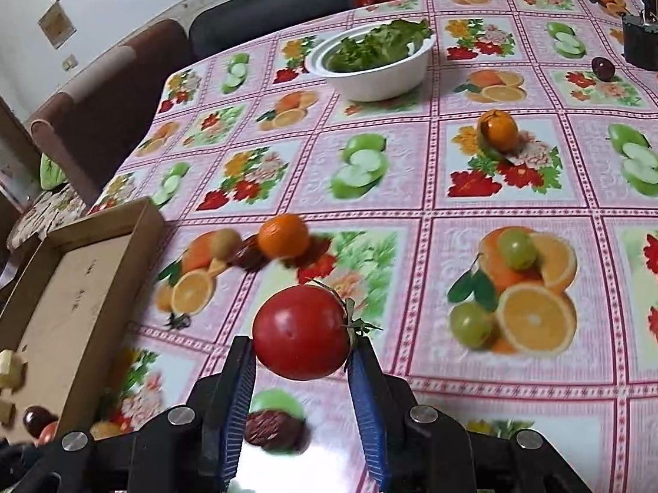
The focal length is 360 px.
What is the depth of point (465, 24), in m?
0.38
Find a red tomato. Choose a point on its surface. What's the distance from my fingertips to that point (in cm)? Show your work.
Where the fingertips would meet: at (302, 353), depth: about 12.9 cm
Red tomato: at (301, 331), depth: about 11.0 cm
Forward = object depth - fingertip depth = 11.0 - 12.9 = -1.9 cm
Right of the fingertips: about 0.0 cm
Down from the fingertips: about -1.2 cm
Distance = sqrt(forward^2 + right^2 + down^2) = sqrt((-1.9)^2 + 0.0^2 + (-1.2)^2) = 2.2 cm
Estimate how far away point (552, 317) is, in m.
0.16
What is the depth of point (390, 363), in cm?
18.4
